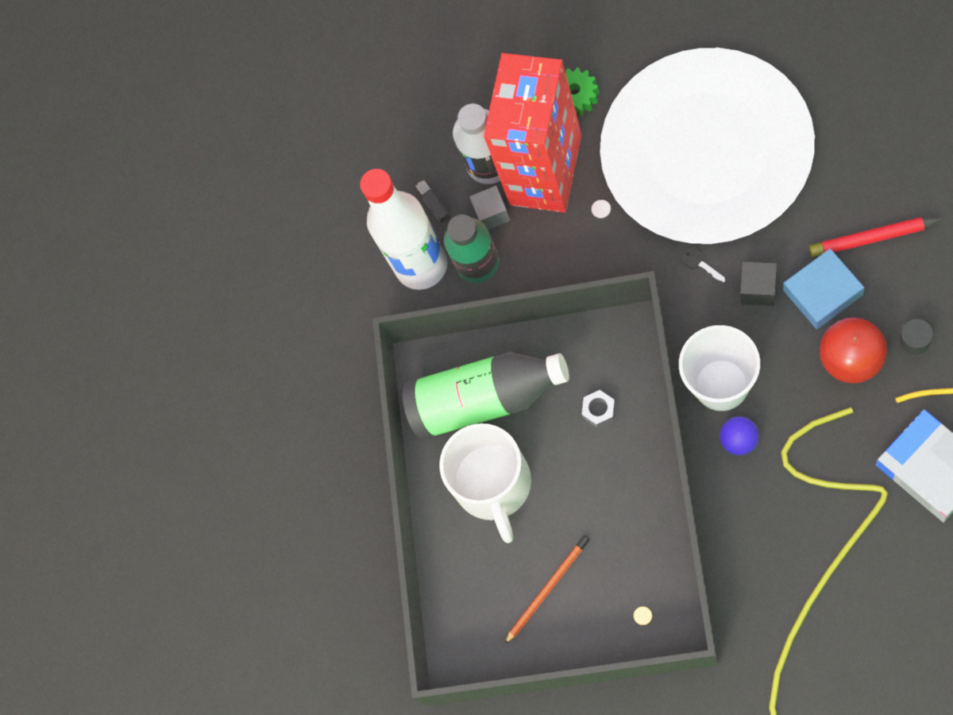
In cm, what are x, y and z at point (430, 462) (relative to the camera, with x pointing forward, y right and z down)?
(185.0, -4.9, 11.2)

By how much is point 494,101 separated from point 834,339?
0.422 metres

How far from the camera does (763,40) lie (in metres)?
1.934

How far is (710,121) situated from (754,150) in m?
0.061

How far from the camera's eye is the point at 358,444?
73.74 inches

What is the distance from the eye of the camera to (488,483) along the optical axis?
1.829 m

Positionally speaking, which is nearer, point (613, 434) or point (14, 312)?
point (613, 434)

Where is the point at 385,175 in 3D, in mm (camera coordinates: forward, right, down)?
(1706, -90, -179)

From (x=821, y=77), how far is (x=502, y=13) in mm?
372

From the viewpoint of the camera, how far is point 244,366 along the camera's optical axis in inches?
75.65

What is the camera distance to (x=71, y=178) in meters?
2.027

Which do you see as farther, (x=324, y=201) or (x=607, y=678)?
(x=324, y=201)

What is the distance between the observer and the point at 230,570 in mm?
1855

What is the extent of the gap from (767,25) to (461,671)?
2.589ft

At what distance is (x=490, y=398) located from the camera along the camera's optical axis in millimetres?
1782

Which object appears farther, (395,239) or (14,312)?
(14,312)

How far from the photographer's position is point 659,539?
1786 millimetres
